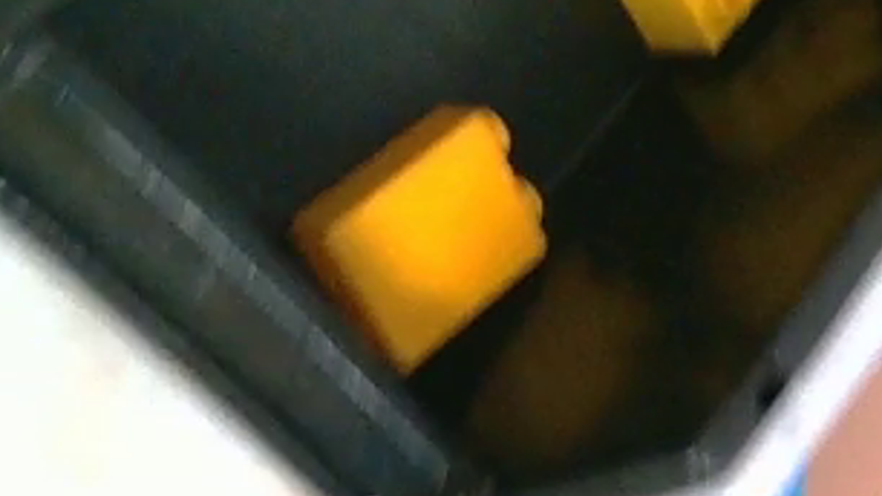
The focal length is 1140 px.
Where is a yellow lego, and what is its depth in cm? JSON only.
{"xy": [419, 240], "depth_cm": 20.6}
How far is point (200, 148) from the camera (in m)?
0.196
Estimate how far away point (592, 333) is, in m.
0.209
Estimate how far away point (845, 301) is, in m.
0.186
